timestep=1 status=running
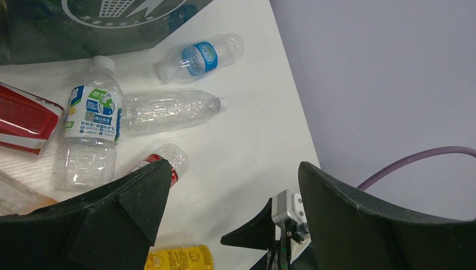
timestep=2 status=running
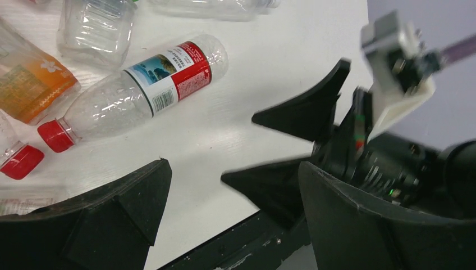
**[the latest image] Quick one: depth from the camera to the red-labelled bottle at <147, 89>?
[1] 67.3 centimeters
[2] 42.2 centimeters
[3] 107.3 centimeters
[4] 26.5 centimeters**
[4] 26.5 centimeters

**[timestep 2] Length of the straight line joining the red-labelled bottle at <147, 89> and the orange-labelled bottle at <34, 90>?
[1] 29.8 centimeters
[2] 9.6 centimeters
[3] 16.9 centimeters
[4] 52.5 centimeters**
[2] 9.6 centimeters

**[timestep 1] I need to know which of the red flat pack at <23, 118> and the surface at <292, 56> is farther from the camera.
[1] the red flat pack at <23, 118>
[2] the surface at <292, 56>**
[2] the surface at <292, 56>

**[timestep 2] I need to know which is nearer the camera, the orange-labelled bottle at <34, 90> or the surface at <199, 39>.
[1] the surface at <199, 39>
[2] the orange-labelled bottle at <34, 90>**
[2] the orange-labelled bottle at <34, 90>

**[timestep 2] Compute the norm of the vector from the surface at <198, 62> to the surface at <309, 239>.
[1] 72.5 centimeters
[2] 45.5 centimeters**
[2] 45.5 centimeters

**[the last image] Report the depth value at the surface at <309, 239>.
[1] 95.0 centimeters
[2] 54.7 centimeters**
[2] 54.7 centimeters

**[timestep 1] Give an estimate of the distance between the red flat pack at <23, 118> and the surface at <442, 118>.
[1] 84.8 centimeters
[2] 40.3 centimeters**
[1] 84.8 centimeters

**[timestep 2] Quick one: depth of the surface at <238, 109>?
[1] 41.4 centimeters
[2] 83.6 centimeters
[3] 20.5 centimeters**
[1] 41.4 centimeters

